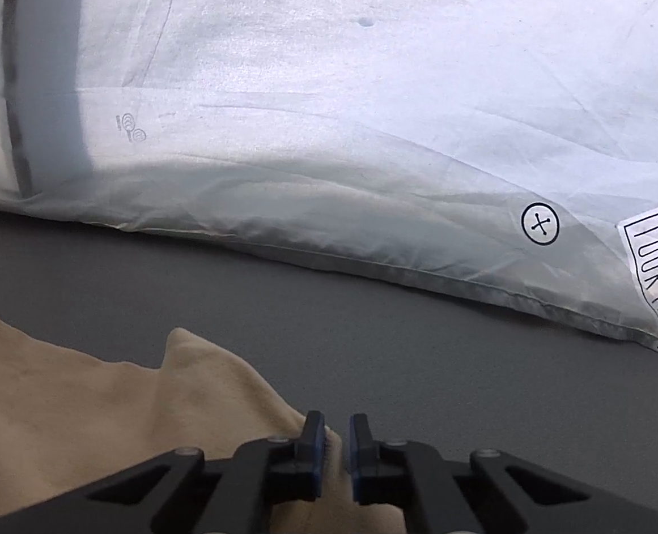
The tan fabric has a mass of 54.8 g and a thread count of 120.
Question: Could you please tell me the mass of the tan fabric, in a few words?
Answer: 54.8 g

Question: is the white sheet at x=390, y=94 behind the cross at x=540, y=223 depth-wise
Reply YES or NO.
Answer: NO.

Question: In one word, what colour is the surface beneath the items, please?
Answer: Grey

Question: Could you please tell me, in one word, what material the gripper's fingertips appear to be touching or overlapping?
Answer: Fabric

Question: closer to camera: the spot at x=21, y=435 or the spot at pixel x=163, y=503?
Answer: The spot at pixel x=163, y=503.

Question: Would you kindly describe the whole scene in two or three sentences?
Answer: A dark two-fingered gripper reaches in from the bottom of the view, over a piece of tan fabric lying on a dark grey surface. Across the top lies a large, wrinkled white sheet-like item with a small round button-like symbol printed on it. Part of a label with black lettering is visible at the right edge.

